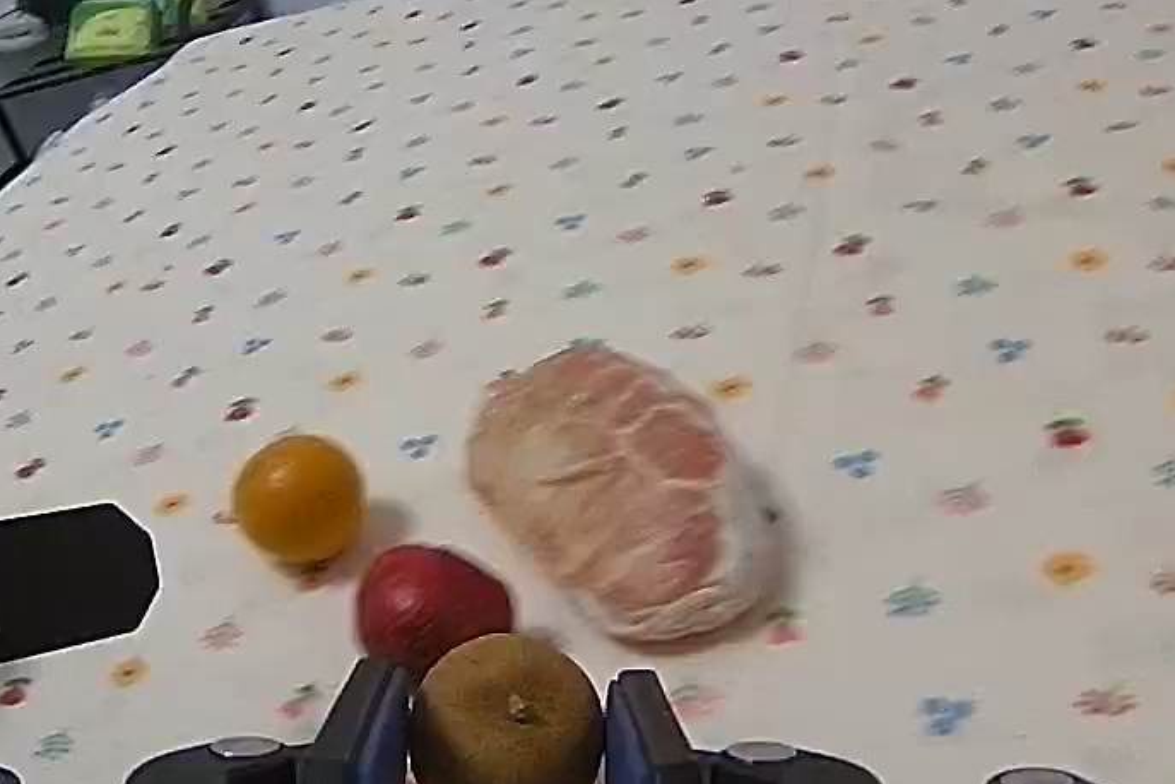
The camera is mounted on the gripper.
In the horizontal range covered by the red fruit at x=416, y=598 and the pale pink peeled segment at x=597, y=457, is the red fruit at x=416, y=598 at the right or left end?
1: right
2: left
2
Suppose I rotate this shot 90° clockwise to make it portrait. Will the pale pink peeled segment at x=597, y=457 sit lower or higher in the frame than the red fruit at x=416, y=598?
1: lower
2: higher
1
